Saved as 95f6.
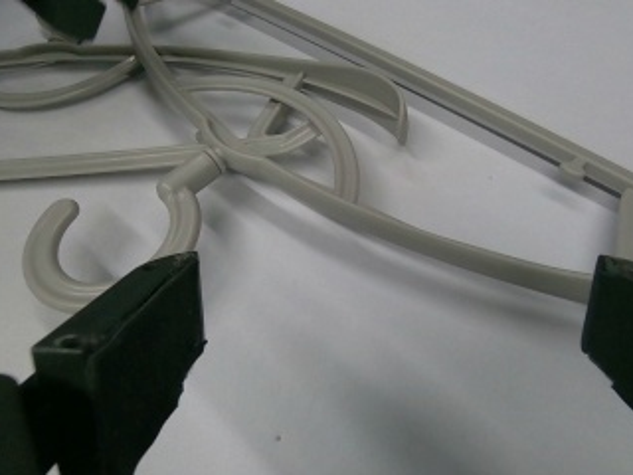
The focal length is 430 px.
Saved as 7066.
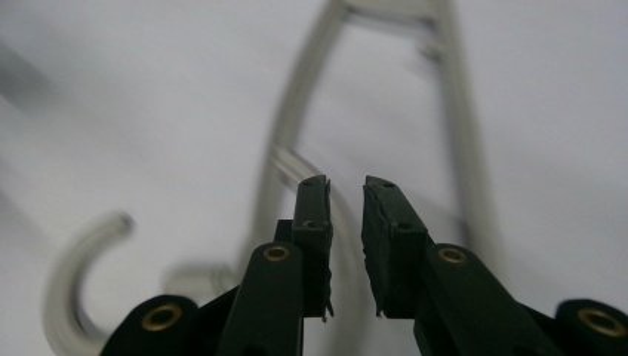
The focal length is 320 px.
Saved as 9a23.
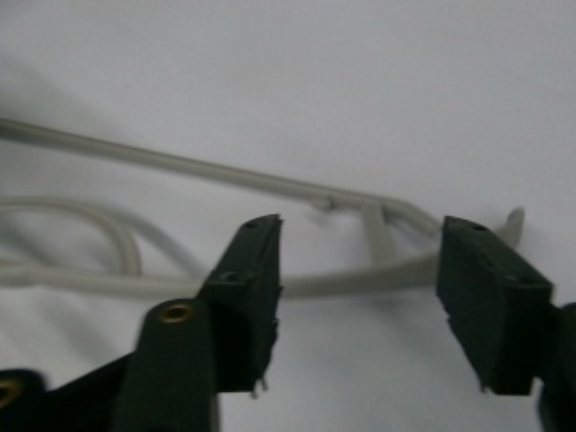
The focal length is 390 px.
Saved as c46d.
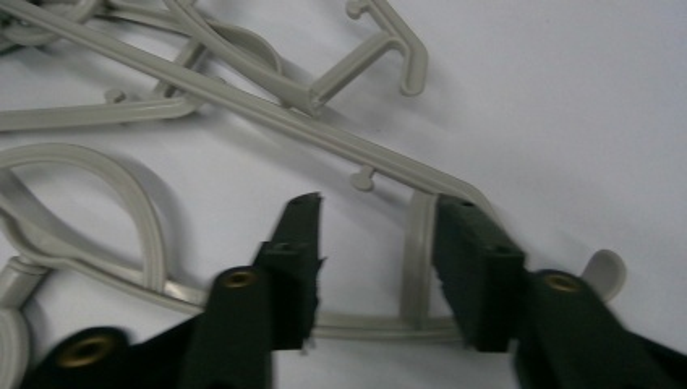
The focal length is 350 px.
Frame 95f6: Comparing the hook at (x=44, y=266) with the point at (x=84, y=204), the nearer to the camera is the hook at (x=44, y=266).
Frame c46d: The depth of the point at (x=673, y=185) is 0.149 meters.
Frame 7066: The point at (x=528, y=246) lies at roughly 0.138 meters from the camera.
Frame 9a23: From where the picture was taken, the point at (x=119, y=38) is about 0.303 meters away.
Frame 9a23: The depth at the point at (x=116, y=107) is 0.268 meters.
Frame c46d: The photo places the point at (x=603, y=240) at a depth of 0.142 meters.
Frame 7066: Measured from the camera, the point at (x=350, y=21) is 0.188 meters away.
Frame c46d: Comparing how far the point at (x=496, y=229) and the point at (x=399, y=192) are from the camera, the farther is the point at (x=399, y=192).
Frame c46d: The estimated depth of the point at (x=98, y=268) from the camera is 0.157 meters.
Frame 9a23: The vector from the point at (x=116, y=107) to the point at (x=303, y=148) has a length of 0.132 meters.
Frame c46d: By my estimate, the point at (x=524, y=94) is 0.173 meters from the camera.
